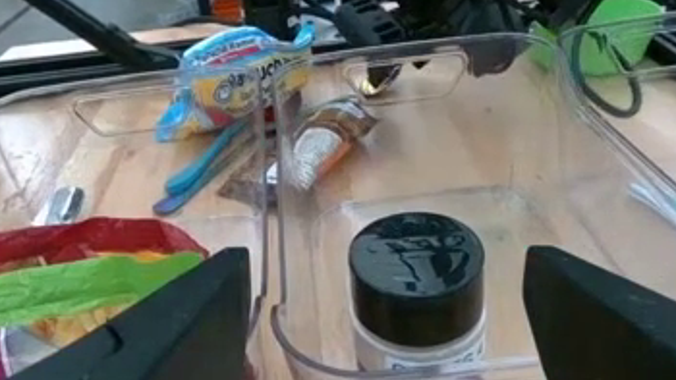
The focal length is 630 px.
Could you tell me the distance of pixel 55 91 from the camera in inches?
24.86

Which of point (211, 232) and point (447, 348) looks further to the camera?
point (211, 232)

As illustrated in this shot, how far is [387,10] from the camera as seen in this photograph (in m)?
0.528

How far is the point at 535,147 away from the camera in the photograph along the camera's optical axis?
475mm

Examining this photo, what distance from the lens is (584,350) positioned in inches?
3.42

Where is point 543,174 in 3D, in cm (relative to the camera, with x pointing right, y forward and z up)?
(14.5, 44.4, 1.1)

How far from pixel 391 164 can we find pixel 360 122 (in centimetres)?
4.2

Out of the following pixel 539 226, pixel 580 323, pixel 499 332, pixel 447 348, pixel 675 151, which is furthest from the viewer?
pixel 675 151

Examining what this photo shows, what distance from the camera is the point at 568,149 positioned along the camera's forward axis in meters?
0.468

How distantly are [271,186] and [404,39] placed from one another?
157 millimetres

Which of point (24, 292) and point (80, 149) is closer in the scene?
point (24, 292)

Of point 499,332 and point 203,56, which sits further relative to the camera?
point 203,56

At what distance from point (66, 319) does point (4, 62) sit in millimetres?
631

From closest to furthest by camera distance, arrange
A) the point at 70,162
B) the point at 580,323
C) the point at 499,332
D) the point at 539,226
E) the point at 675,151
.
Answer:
the point at 580,323
the point at 499,332
the point at 539,226
the point at 675,151
the point at 70,162

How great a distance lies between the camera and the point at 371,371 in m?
0.213

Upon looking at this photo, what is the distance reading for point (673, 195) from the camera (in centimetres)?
40.7

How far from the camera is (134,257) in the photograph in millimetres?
185

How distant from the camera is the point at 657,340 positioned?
0.234 ft

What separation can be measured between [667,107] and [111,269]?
1.557 ft

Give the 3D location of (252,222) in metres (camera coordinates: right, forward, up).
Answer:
(-0.059, 0.428, -0.022)

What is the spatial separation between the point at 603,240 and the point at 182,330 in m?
0.353

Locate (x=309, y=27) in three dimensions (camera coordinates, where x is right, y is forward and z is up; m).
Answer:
(-0.027, 0.592, 0.156)

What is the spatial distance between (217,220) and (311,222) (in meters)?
0.068
